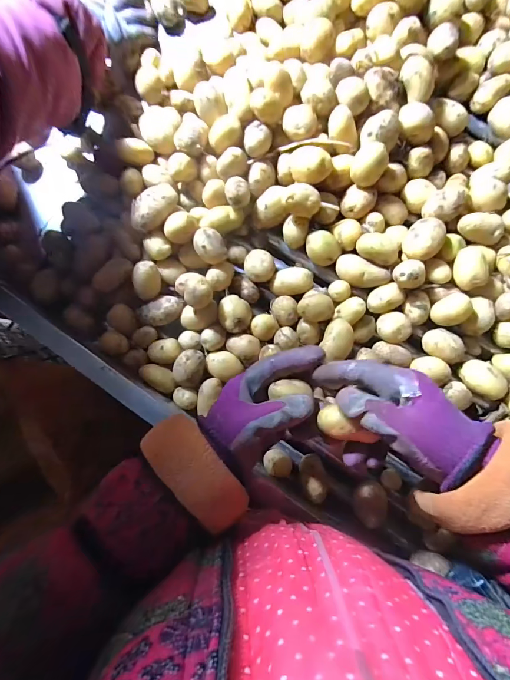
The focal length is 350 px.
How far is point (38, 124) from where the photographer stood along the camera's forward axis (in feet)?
1.156

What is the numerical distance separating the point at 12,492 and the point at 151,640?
88.8 cm

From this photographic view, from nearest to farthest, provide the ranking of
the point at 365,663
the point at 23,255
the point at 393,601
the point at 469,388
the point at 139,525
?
the point at 365,663
the point at 393,601
the point at 139,525
the point at 469,388
the point at 23,255

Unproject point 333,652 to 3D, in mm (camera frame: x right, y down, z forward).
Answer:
(38, 152, 172)

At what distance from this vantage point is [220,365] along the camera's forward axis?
0.419m

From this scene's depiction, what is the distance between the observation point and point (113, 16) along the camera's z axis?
0.436 m

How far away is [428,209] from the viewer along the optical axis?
1.350 feet

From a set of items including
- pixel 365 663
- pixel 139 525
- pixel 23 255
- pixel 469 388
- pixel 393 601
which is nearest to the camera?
pixel 365 663

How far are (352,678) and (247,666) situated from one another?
55mm

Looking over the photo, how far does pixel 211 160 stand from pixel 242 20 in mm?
211

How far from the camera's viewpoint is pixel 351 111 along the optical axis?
415mm

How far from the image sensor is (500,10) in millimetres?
445

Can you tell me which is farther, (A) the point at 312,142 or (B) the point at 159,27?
(B) the point at 159,27

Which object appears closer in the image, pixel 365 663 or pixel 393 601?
pixel 365 663

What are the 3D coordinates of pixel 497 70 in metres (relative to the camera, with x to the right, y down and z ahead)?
(0.304, -0.338, 0.442)

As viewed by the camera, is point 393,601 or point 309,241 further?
point 309,241

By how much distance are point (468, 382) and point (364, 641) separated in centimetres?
31.5

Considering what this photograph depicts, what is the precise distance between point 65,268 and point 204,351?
204mm

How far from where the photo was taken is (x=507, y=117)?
1.418 feet

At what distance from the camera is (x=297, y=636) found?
0.180m

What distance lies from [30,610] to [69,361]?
23.8 cm

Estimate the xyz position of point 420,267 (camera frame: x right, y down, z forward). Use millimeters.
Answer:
(184, -81, 391)

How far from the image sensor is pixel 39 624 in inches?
8.88
